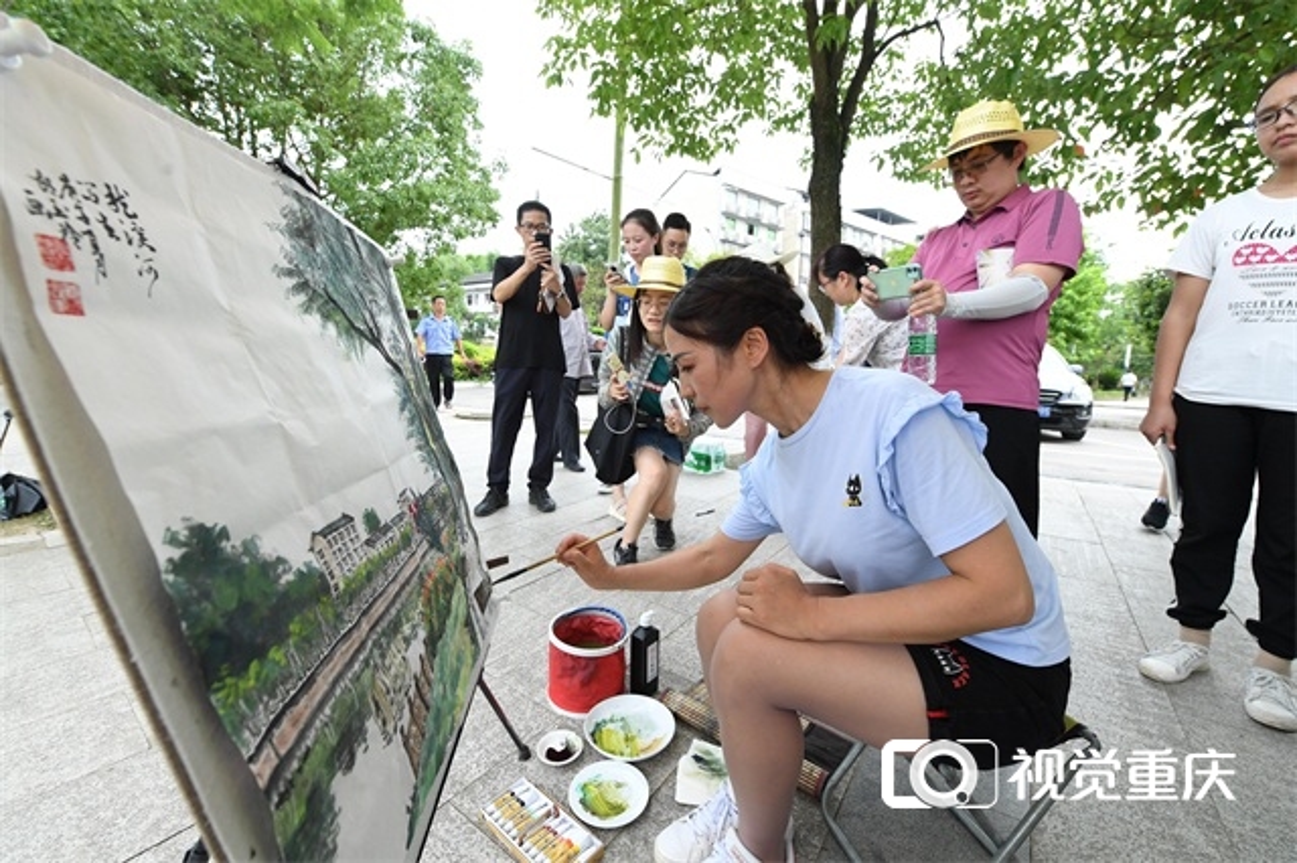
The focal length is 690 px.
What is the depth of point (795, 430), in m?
1.325
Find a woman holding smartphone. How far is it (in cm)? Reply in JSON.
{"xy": [621, 302], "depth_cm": 327.6}
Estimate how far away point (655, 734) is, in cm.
168.5
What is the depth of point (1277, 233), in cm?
174.7
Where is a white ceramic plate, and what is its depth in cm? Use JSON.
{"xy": [631, 726], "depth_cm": 170.6}
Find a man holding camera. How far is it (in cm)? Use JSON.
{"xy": [525, 355], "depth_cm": 329.0}
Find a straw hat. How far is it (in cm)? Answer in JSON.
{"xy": [992, 130], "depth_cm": 179.6}
